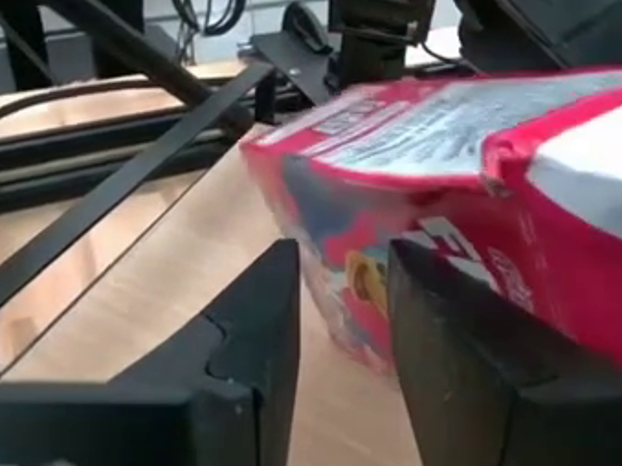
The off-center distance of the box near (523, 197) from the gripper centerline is 21 millimeters to the right.
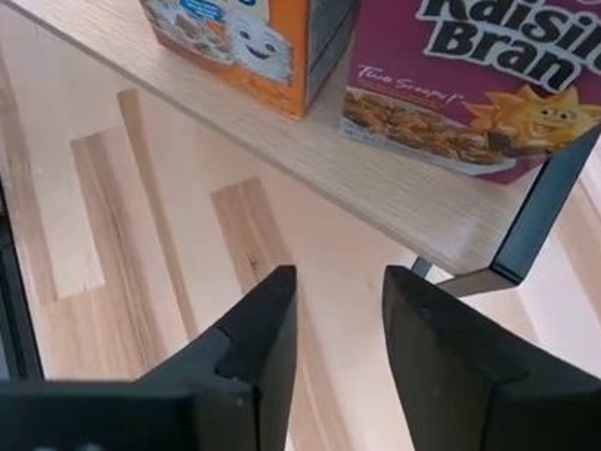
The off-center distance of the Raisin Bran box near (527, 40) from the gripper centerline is 42 millimeters to the right.
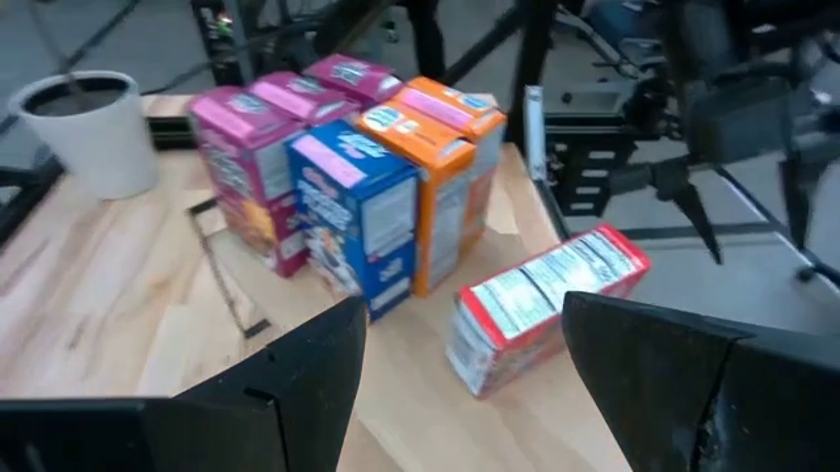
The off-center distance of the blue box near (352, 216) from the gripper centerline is 51 millimeters to the left.
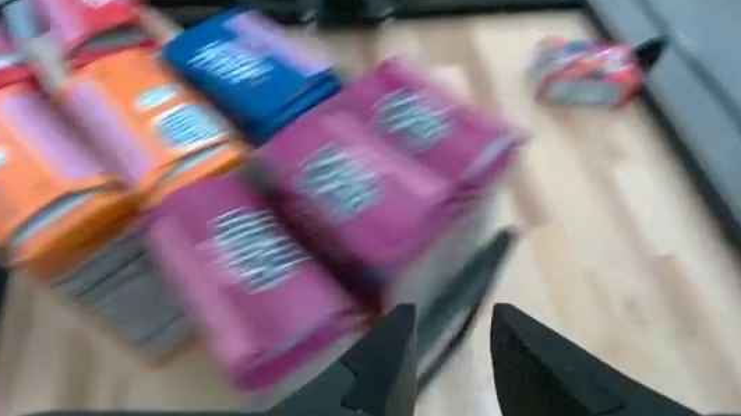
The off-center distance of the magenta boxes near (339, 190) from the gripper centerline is 37 millimeters to the left.
